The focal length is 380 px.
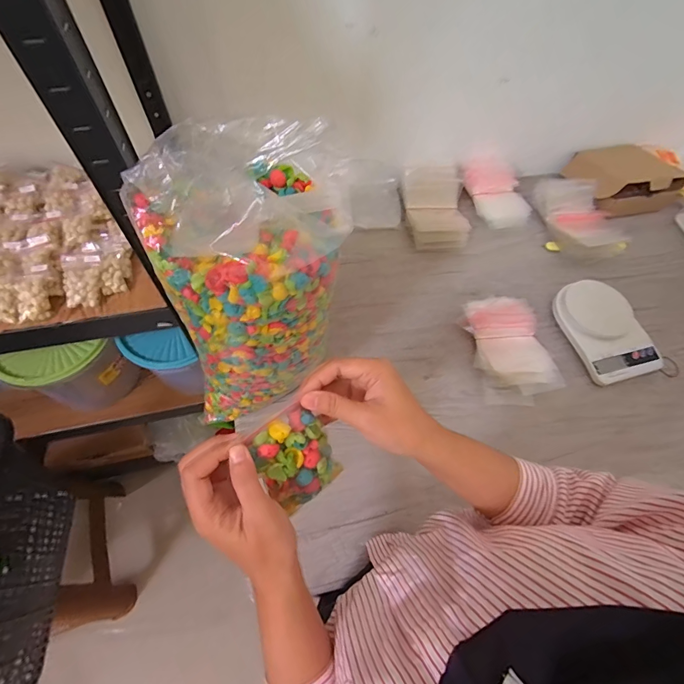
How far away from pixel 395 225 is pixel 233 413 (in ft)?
1.544

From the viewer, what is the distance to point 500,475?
0.308m

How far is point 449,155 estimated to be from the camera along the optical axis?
29.38 inches

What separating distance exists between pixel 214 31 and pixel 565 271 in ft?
2.354

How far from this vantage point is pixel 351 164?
2.352ft

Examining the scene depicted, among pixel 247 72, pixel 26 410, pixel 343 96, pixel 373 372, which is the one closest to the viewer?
pixel 373 372

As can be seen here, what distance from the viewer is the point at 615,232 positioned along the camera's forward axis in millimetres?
752

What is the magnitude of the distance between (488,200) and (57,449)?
1203mm

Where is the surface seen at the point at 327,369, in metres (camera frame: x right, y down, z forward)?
(-0.011, 0.021, 0.288)

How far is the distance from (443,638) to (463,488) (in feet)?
0.360

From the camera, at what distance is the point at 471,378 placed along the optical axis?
1.947 ft

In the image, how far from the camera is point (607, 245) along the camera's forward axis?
717 millimetres

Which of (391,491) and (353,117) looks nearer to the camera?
(391,491)

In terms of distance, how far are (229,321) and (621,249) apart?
2.611 feet

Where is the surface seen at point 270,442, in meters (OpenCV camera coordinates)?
(-0.053, 0.073, 0.275)

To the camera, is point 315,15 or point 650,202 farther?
point 650,202

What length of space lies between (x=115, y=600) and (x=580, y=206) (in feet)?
4.805

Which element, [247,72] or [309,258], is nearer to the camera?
[309,258]

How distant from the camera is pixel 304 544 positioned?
0.469 metres

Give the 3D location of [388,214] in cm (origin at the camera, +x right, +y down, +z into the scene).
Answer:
(9.2, -25.2, 74.6)

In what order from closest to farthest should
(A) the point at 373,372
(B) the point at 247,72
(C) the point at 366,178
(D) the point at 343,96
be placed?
(A) the point at 373,372 → (B) the point at 247,72 → (D) the point at 343,96 → (C) the point at 366,178

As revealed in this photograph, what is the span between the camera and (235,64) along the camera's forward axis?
56.8cm

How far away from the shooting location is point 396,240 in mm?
720
